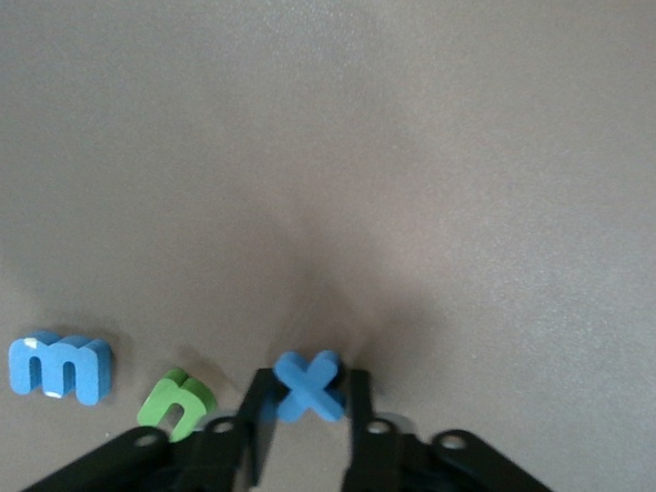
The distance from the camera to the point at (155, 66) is 14 centimetres.
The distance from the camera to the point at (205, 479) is 9 centimetres.
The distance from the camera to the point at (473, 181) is 14 centimetres.
